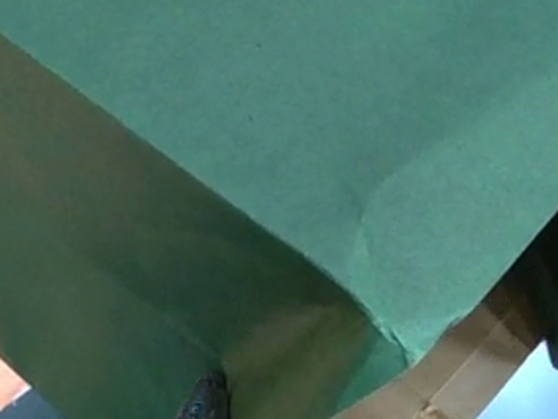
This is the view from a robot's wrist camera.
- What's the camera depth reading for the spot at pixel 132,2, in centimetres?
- 11.6 centimeters or so.
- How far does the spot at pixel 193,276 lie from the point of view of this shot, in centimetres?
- That's 11.6 centimeters.
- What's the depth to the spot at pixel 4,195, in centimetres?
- Around 13.8 centimeters.
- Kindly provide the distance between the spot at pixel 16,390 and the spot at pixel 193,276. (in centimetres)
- Close to 24.4 centimeters.
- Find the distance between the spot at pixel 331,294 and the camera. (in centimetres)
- 9.9 centimeters or so.
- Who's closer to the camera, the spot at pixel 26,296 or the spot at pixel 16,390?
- The spot at pixel 26,296 sits closer.
